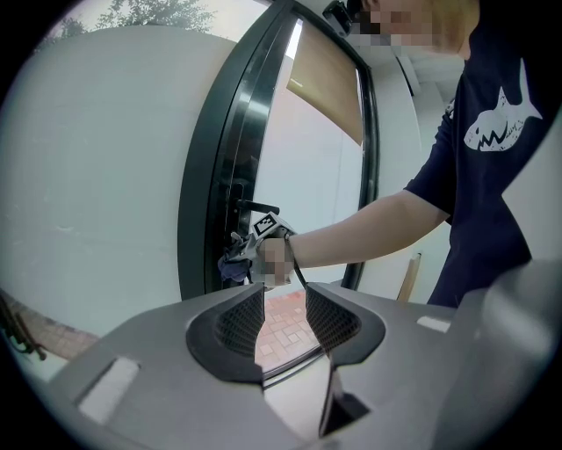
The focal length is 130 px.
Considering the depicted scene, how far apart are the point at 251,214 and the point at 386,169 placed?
3.115ft

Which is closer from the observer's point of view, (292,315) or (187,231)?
(187,231)

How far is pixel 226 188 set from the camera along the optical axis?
31.2 centimetres

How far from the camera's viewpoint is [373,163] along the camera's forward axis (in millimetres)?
755

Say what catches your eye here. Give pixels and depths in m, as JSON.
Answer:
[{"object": "handle", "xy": [255, 207], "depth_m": 0.341}, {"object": "cloth", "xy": [235, 265], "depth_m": 0.325}]

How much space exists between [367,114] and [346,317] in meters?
1.238

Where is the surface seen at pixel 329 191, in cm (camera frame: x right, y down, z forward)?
(22.0, -14.7, 58.9)

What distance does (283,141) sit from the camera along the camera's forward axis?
1.384ft

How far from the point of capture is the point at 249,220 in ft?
1.290

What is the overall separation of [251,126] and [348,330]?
454 millimetres

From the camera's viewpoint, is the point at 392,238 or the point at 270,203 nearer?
the point at 392,238

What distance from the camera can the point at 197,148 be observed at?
24.2 cm

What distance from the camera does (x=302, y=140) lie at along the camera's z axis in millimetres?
464

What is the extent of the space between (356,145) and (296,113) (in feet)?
1.520

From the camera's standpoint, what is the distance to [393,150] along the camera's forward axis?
68.8cm

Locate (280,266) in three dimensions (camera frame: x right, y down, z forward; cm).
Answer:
(-0.4, 9.0, 26.1)

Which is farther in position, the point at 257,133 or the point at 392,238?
the point at 257,133

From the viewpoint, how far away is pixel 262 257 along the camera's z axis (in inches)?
10.91
